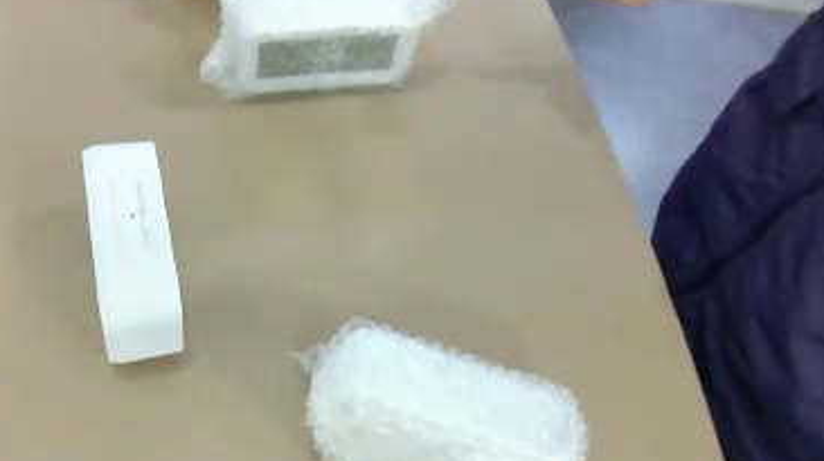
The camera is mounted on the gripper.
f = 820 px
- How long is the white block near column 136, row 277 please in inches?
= 5.4
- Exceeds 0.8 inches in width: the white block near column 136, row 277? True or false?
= true
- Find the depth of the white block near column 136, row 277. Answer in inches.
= 18.4
